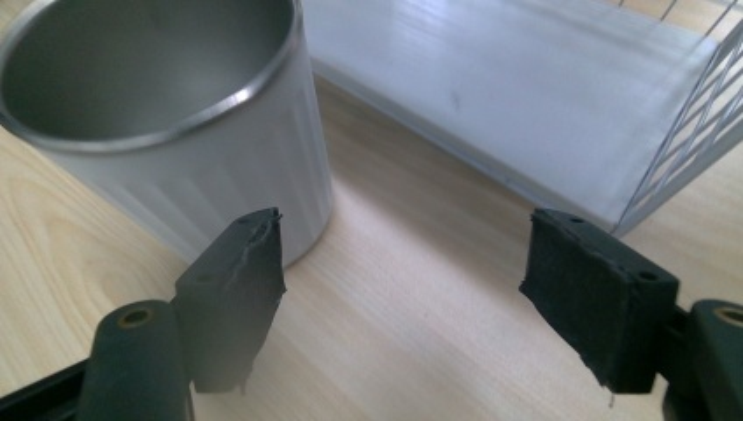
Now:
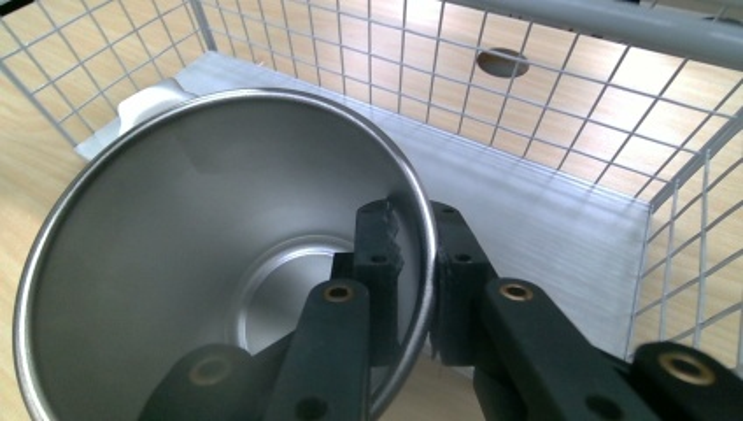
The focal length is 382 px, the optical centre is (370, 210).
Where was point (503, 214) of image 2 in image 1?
[548, 38]
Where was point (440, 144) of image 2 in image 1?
out of view
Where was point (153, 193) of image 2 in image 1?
out of view
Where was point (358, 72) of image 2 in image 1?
out of view
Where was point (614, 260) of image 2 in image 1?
[664, 86]
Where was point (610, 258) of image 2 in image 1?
[661, 84]
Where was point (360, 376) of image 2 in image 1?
on the gripper
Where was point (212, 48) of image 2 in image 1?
out of view
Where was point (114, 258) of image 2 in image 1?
out of view
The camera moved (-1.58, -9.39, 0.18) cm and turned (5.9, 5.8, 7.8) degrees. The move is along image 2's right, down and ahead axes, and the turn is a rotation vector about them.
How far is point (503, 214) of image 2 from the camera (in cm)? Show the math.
Same point in image 1: (548, 38)
Lens distortion: small
Corrected for the turn = (548, 38) rotated by (-5.9, -5.8, -7.8) degrees = (477, 71)
Shift in y = 71 - 214 = -143 px
Pixels from centre = 71 - 210 = -139 px
Depth = (focal length × move down - pixels from centre × move ahead) / shift = (382 × (-9.39) - (-139) × 0.18) / (-143) = (-3586.98 - (-25.02)) / (-143) = -3561.96 / (-143) = 24.9 cm
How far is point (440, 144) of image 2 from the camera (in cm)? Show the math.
Same point in image 1: out of view, so can't triangulate
Estimated depth ≈ 28.3 cm
